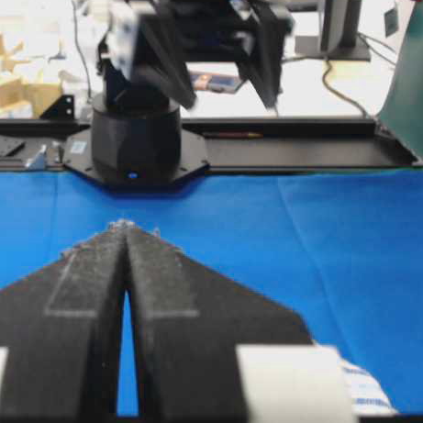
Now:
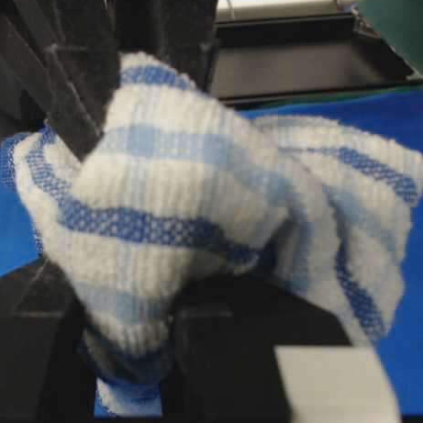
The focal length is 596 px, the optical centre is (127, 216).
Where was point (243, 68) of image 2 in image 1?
[285, 151]
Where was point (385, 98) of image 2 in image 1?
[394, 174]
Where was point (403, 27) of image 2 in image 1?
[411, 128]
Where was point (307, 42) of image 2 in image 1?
[337, 138]
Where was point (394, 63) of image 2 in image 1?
[405, 155]
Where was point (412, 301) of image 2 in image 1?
[400, 297]
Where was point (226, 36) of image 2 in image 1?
[272, 129]
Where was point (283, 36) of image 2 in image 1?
[318, 132]
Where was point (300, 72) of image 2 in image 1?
[329, 157]
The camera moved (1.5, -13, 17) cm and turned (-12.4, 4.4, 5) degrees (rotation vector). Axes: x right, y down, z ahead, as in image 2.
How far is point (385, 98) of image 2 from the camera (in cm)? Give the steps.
In image 1: (394, 174)
Lens distortion: small
With the camera's turn undone = (394, 174) rotated by (12.4, -4.4, -5) degrees = (341, 22)
Shift in y = 22 - 98 = -76 px
Pixels from centre = 22 - 216 = -194 px
Depth = (focal length * move down - pixels from centre * move ahead) / shift = (596 * (-13) - (-194) * 17) / (-76) = (-7748 - (-3298)) / (-76) = -4450 / (-76) = 58.6 cm
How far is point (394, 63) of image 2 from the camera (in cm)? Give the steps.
In image 1: (405, 155)
Lens distortion: small
With the camera's turn undone = (405, 155) rotated by (12.4, -4.4, -5) degrees = (351, 1)
Shift in y = 1 - 63 = -62 px
Pixels from centre = 1 - 216 = -215 px
Depth = (focal length * move down - pixels from centre * move ahead) / shift = (596 * (-13) - (-215) * 17) / (-62) = (-7748 - (-3655)) / (-62) = -4093 / (-62) = 66.0 cm
